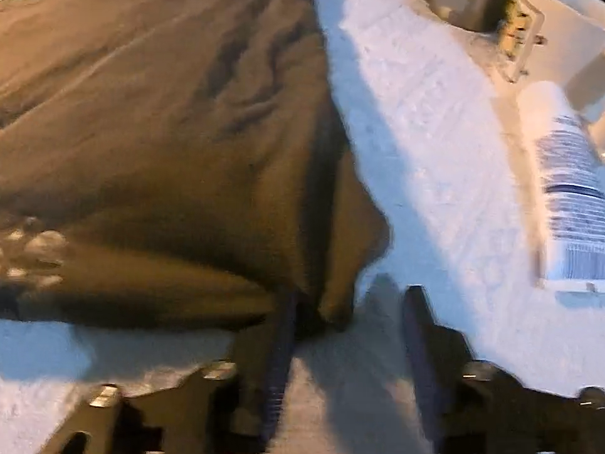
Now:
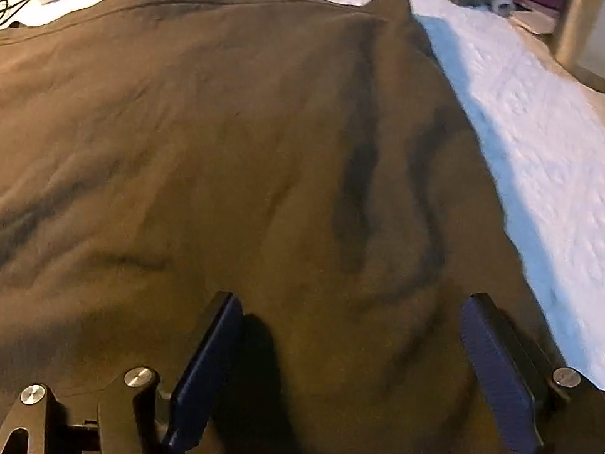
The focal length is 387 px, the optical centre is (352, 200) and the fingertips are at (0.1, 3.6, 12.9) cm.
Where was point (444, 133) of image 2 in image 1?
[299, 36]
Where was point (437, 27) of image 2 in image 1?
out of view
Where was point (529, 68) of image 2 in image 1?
[401, 14]
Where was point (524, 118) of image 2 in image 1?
[381, 39]
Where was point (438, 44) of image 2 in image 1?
out of view
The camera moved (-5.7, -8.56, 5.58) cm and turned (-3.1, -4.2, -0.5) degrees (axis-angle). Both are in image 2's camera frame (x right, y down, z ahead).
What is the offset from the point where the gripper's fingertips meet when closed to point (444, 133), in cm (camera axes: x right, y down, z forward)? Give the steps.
In image 1: (299, 36)
Lens distortion: too large to triangulate
Estimated depth ≈ 16.8 cm
Right of the camera = (x − centre x) × depth / focal length = (444 − 352) × 16.8 / 387 = 4.0 cm
Down from the camera = (y − centre y) × depth / focal length = (133 − 200) × 16.8 / 387 = -2.9 cm
From the fingertips = (right, down, depth) − fingertips = (4.0, -2.9, 16.8) − (0.1, 3.6, 12.9) = (3.9, -6.5, 3.9) cm
If I closed now, would that point be between the fingertips? no
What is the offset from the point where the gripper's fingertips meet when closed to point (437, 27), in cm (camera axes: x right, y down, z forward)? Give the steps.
In image 1: out of view, so can't triangulate
Estimated depth ≈ 25.8 cm
Right of the camera ≈ 6.2 cm
Down from the camera ≈ -12.7 cm
From the fingertips = (right, down, depth) − fingertips = (6.2, -12.7, 25.8) − (0.1, 3.6, 12.9) = (6.1, -16.3, 12.9) cm
If I closed now, would that point be between the fingertips? no
